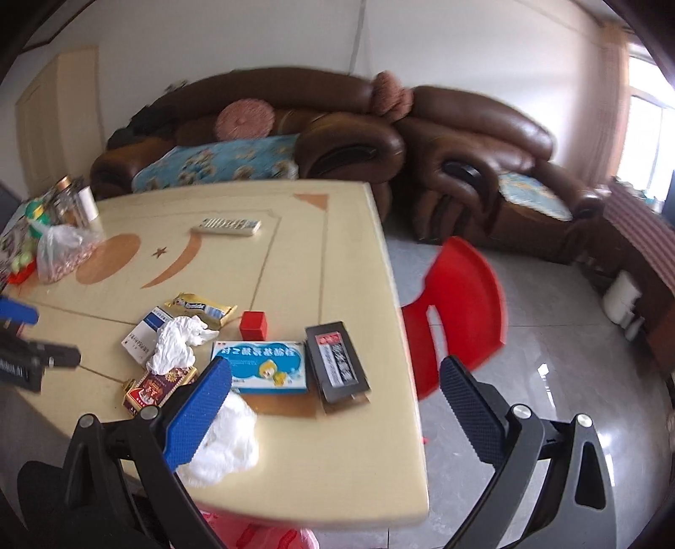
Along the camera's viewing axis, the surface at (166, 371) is 24cm out.
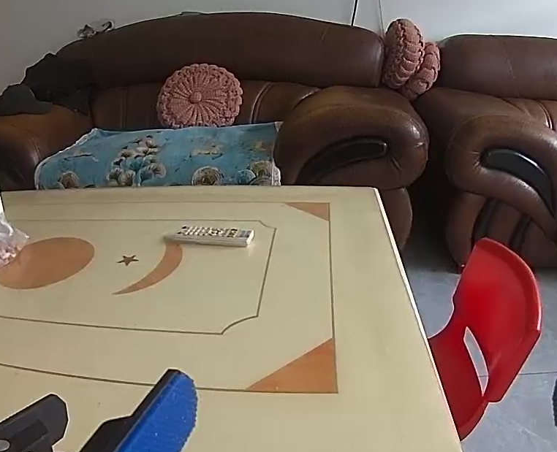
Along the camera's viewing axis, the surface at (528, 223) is 140cm out.
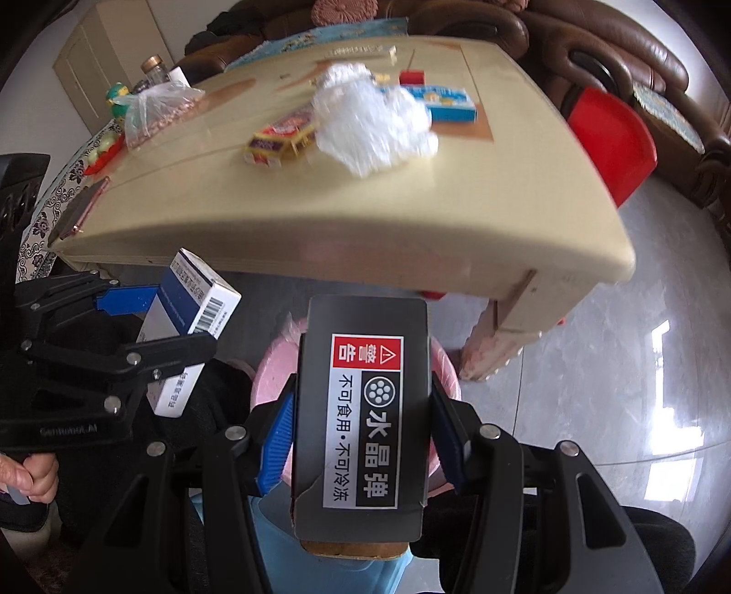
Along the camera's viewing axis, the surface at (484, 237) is 16cm out.
